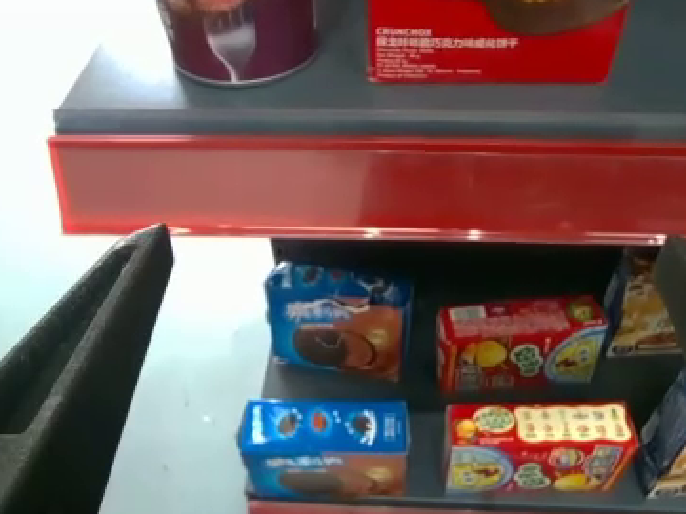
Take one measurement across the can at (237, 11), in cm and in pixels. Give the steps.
Real span ≈ 6.0 cm
Opposite edges: (161, 11), (315, 11)
Span in the image = 315 - 161 = 154 px
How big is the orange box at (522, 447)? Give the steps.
Real span ≈ 14.9 cm
Opposite edges: (448, 448), (636, 446)
Span in the image = √((636 - 448)² + (448 - 446)²) = 188 px
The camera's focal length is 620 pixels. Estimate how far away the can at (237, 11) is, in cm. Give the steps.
Distance = focal length × real span / span in the image = 620 × 6.0 / 154 = 24.2 cm
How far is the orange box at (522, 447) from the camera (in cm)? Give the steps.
Distance = focal length × real span / span in the image = 620 × 14.9 / 188 = 49.1 cm
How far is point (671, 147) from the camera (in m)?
0.230
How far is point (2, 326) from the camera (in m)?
1.545
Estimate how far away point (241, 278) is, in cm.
150.7
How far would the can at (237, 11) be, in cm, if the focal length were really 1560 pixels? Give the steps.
Distance = focal length × real span / span in the image = 1560 × 6.0 / 154 = 60.8 cm
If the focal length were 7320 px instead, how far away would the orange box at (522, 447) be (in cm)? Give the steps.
Distance = focal length × real span / span in the image = 7320 × 14.9 / 188 = 580.1 cm
